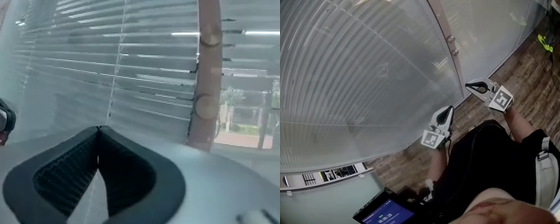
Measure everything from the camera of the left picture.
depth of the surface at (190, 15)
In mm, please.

223

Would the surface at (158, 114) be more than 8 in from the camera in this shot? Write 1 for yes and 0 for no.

1

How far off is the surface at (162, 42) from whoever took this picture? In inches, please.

10

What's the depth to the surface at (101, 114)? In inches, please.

13

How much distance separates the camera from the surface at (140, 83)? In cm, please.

28

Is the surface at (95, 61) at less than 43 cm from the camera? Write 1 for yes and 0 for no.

1

